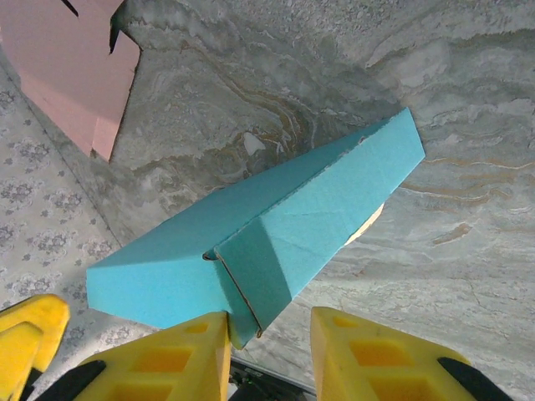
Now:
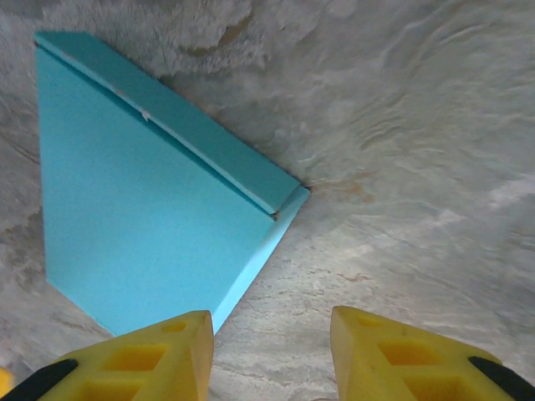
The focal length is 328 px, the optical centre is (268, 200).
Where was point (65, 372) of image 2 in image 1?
on the gripper
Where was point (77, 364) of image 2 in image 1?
on the gripper
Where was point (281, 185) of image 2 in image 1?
moved
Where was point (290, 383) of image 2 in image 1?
hidden
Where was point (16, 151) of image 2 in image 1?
[223, 84]
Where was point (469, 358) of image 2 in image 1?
on the gripper
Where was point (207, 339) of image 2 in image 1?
on the gripper
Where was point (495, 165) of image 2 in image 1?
out of view
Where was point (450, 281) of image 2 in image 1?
out of view
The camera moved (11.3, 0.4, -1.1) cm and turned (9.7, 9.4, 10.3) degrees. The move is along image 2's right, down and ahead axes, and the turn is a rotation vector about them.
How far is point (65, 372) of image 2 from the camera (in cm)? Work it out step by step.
Match in image 1: it moves with the camera, so can't triangulate
Estimated depth ≈ 6.1 cm
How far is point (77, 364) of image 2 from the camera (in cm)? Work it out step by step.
Match in image 1: it moves with the camera, so can't triangulate
Estimated depth ≈ 6.3 cm
